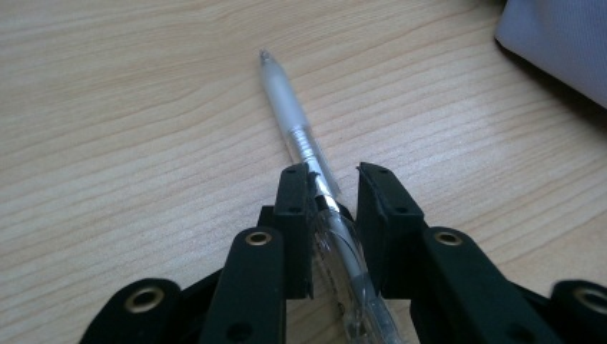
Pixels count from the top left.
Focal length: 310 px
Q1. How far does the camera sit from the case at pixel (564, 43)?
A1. 12.2 centimeters

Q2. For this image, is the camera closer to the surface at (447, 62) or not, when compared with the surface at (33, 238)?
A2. No

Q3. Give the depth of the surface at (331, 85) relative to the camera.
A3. 14.6 centimeters

